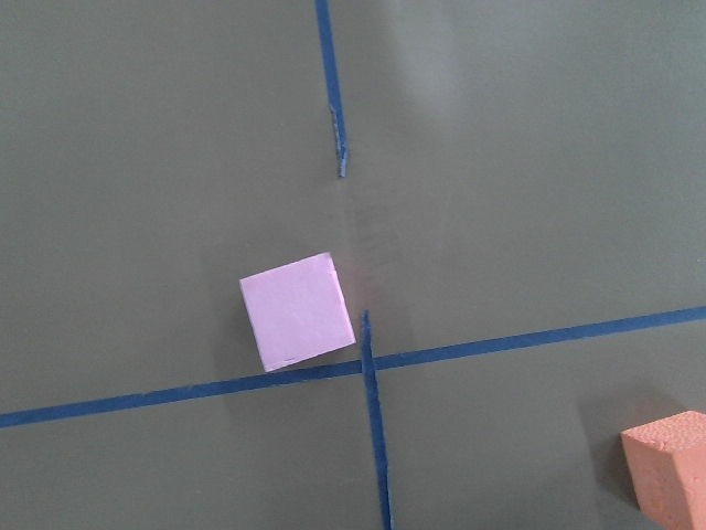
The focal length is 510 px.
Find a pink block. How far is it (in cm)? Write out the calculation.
Position in the image: (300, 320)
Opposite edges: (283, 266), (312, 357)
Size in the image = √((312 - 283)² + (357 - 266)²) = 96 px
True size ≈ 6.1 cm
Distance = focal length × true size / size in the image = 510 × 6.1 / 96 = 32.4 cm
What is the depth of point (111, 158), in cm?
39.2
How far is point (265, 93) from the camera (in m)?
0.401
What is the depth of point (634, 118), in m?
0.412
